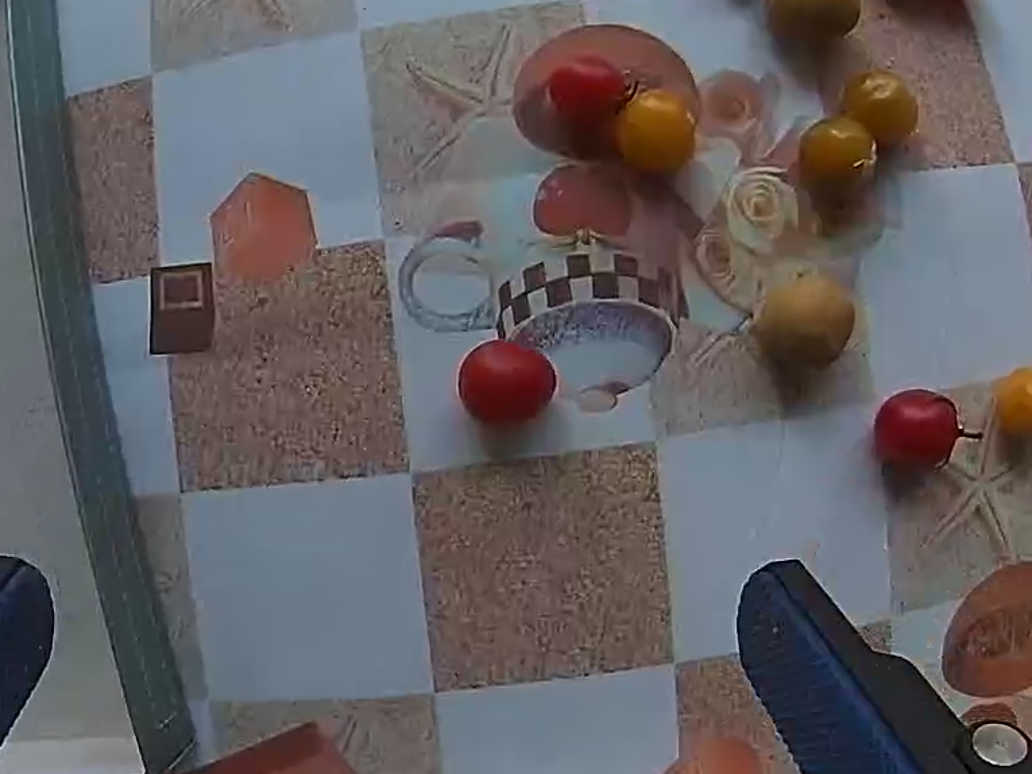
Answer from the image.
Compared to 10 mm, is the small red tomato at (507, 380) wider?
yes

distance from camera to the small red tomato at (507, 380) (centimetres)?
20.4 cm

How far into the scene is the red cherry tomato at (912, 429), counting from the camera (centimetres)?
18.5 cm

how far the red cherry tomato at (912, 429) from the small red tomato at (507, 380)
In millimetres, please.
109 mm

